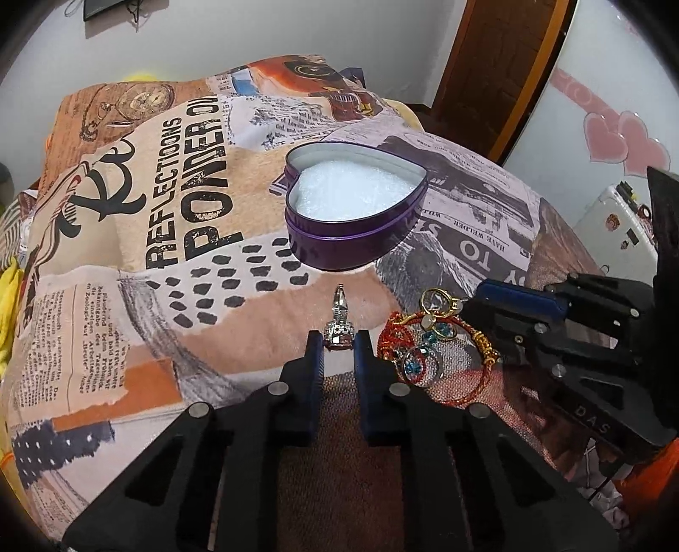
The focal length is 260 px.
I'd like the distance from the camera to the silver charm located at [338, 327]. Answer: Roughly 12.9cm
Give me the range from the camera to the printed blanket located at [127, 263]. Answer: Roughly 12.8cm
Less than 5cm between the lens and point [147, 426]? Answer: No
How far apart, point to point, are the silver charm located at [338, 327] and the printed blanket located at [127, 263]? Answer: Roughly 14.2cm
